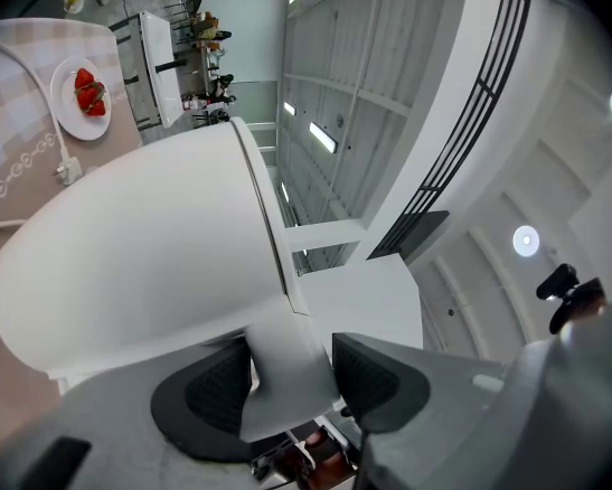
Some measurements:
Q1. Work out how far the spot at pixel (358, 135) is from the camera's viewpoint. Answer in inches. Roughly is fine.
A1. 94

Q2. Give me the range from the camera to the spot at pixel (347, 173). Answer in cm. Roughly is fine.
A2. 294

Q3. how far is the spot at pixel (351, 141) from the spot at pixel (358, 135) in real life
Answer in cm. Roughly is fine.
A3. 19

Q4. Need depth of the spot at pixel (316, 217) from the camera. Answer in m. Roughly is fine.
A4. 4.70

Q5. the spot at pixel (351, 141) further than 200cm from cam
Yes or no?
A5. Yes.

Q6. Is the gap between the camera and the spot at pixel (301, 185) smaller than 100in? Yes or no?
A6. No.

